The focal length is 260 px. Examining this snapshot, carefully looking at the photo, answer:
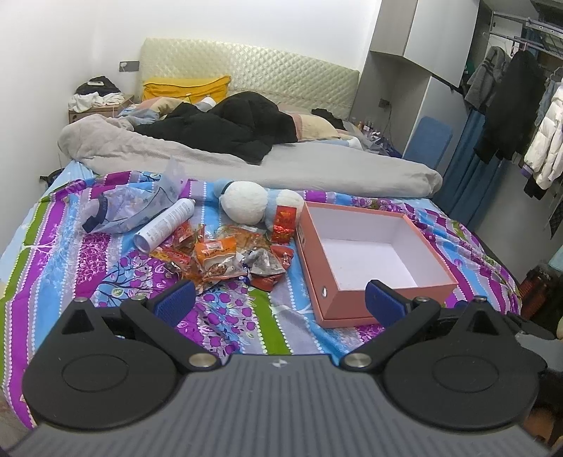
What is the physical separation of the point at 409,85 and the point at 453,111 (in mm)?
517

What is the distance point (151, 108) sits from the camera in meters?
1.072

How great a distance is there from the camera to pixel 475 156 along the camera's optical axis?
202.5 cm

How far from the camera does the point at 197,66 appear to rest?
5.496ft

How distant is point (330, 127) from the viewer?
1.472m

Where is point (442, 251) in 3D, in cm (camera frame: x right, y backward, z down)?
(58.8, -83.2, 11.2)

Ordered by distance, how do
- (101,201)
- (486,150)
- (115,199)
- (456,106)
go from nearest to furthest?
(101,201)
(115,199)
(486,150)
(456,106)

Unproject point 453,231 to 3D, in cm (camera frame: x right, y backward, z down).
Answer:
(77.5, -100.8, 5.0)

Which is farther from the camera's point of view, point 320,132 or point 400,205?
point 320,132

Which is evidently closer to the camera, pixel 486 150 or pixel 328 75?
pixel 486 150

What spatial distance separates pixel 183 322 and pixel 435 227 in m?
0.976

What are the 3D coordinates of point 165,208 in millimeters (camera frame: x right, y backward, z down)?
(-300, -638, -31)

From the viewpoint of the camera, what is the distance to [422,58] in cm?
157.3

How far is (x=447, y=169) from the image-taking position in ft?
7.812

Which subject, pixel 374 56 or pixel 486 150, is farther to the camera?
pixel 374 56

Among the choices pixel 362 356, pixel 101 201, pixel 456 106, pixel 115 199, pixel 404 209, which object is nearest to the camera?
pixel 362 356

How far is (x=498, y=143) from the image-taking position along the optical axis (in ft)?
4.034

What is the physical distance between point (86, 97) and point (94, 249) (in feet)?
4.885

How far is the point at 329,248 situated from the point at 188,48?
1.820 metres

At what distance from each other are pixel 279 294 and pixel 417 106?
6.970ft

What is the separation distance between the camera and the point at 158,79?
5.216ft

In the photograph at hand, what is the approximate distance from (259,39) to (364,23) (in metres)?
0.977

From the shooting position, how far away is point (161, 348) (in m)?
0.063
